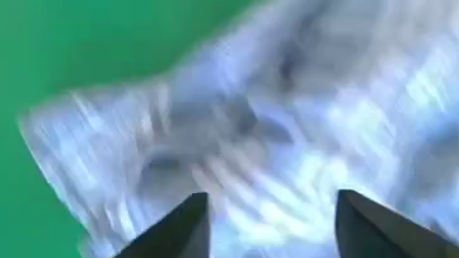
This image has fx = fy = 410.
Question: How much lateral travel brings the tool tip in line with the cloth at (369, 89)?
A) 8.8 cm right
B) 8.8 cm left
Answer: A) 8.8 cm right

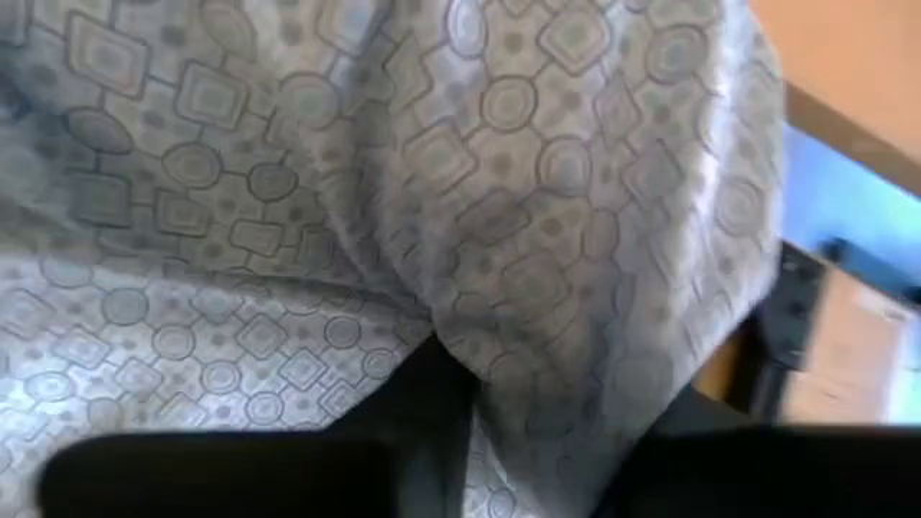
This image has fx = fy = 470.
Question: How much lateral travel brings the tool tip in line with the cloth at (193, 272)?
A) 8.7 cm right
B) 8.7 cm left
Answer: B) 8.7 cm left

